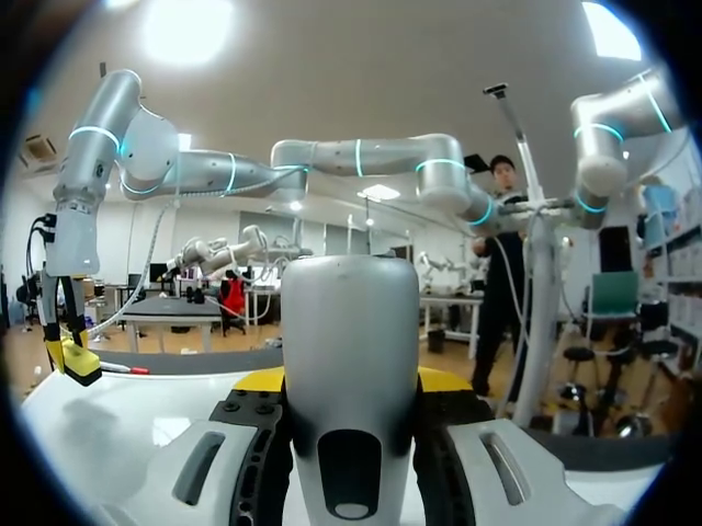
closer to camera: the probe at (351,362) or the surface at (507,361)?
The probe at (351,362).
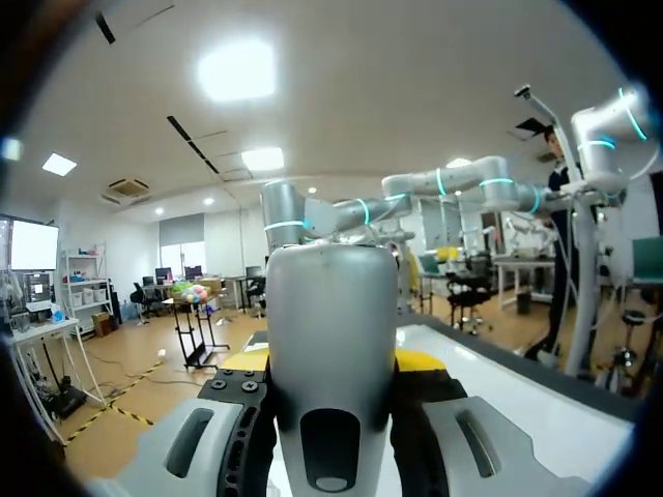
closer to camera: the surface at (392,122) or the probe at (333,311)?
The probe at (333,311).
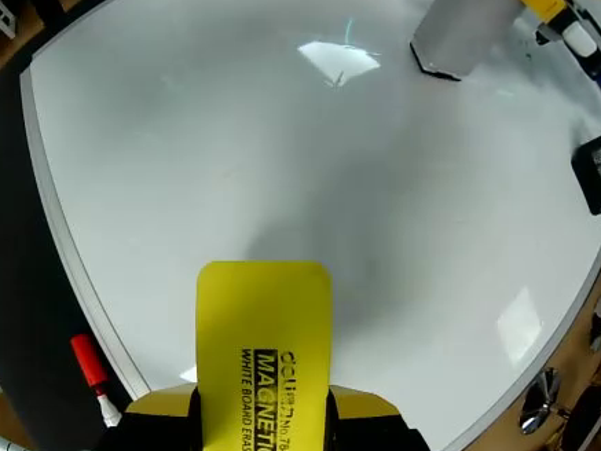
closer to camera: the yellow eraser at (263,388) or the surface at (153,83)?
The yellow eraser at (263,388).
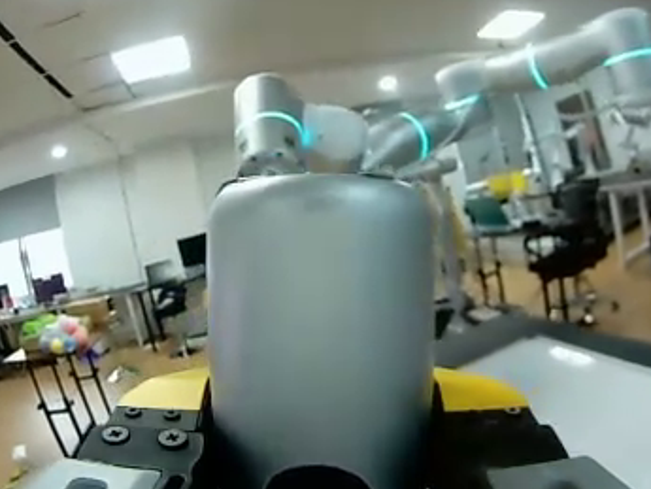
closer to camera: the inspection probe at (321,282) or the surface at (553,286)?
The inspection probe at (321,282).
